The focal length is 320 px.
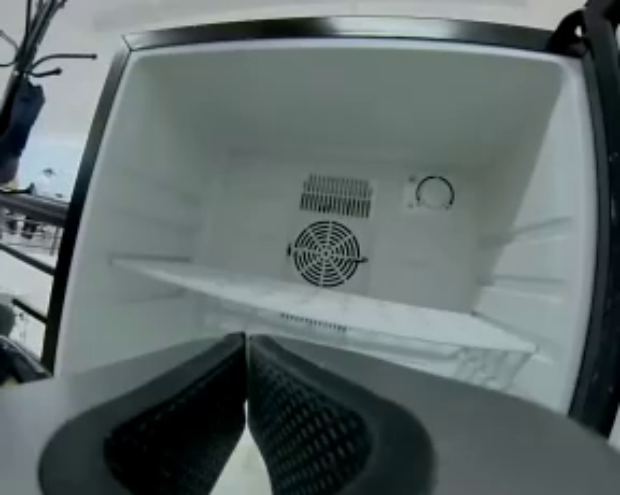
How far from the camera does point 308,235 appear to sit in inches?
17.38

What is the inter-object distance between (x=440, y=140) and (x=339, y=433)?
1.212ft

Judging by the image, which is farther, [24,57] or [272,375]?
[24,57]

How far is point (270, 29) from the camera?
0.838 feet

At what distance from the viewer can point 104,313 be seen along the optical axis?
33.8 centimetres

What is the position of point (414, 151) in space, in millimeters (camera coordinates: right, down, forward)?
(136, -117, 404)

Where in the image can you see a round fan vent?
[323,252]

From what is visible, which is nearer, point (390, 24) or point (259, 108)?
point (390, 24)

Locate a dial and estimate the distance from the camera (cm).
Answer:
(431, 190), 42.5 cm

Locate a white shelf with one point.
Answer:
(304, 298)

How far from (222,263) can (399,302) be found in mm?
238

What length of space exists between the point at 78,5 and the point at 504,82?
463.8cm

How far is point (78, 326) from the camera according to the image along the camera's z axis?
1.010ft

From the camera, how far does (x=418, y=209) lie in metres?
0.426

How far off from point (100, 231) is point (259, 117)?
236 mm

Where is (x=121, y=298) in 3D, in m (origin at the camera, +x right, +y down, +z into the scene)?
(-0.222, 0.070, 0.358)

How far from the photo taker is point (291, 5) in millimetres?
2921

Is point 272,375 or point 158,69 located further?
point 158,69

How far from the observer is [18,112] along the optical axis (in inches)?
29.80

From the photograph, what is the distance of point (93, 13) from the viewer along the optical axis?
2.755 metres
